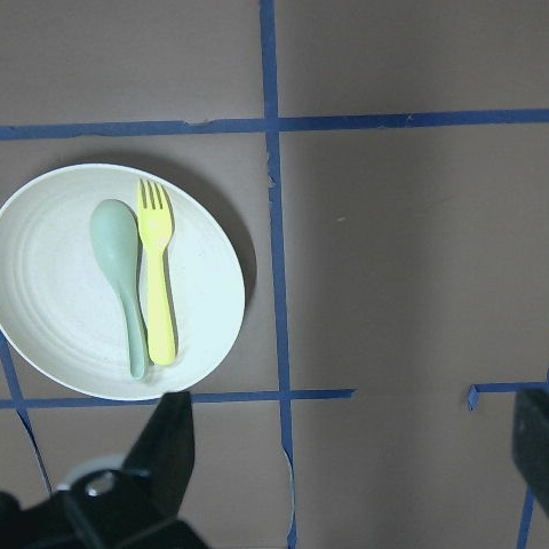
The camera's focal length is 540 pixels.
(1) Find how much the fork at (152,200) is above or below the end effector axis, per the wrist camera. In cm, please.
Solution: up 4.1cm
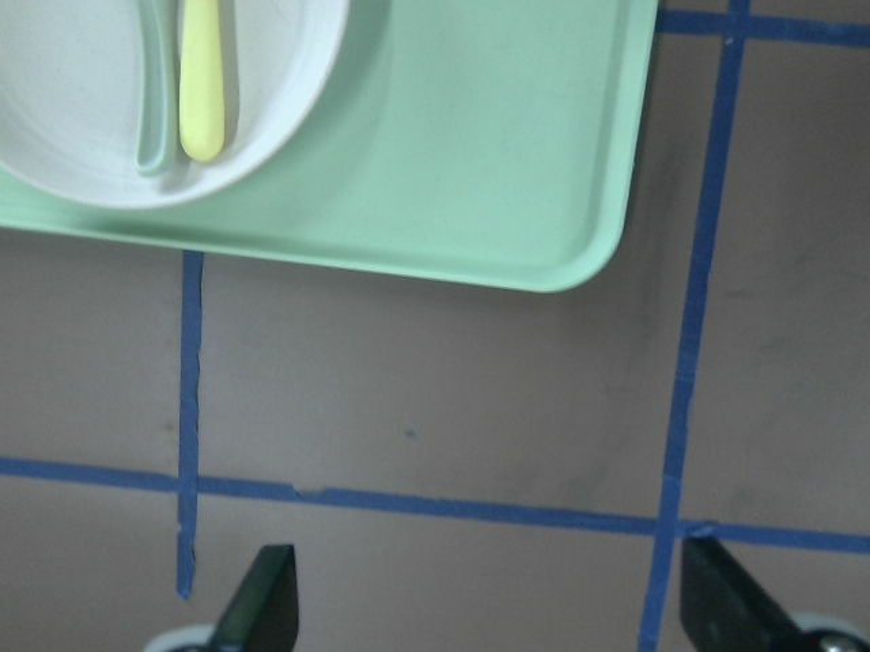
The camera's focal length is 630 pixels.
(2) Find how much the plate at (71,55) is above or below the end effector axis, per the wrist camera. In cm, please.
Solution: up 16.9cm
